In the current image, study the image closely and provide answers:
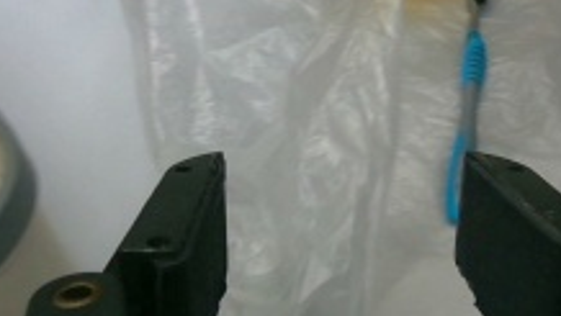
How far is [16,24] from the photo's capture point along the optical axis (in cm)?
35.6

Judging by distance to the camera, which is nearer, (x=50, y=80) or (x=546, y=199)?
(x=546, y=199)

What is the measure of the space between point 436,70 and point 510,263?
237 mm

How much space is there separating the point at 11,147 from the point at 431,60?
0.224 meters

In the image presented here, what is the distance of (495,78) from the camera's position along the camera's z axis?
0.301 metres

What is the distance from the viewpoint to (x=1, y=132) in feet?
0.576

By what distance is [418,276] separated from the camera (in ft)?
0.771

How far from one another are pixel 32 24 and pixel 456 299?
11.75 inches

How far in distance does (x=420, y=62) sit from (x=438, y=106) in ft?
0.112

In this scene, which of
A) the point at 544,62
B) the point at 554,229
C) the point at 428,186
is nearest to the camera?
the point at 554,229

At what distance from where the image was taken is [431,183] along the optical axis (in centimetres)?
26.3

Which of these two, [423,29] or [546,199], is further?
[423,29]

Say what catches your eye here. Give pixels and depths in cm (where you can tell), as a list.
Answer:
- bag (268, 42)
- toothbrush (467, 106): 28.7 cm

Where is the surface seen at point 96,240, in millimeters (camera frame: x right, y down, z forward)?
(-83, 37, 255)

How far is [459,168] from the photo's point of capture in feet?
0.864

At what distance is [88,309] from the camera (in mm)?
65

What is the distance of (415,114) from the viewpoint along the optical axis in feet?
0.947

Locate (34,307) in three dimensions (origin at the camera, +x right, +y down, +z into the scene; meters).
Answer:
(-0.029, 0.017, 0.066)
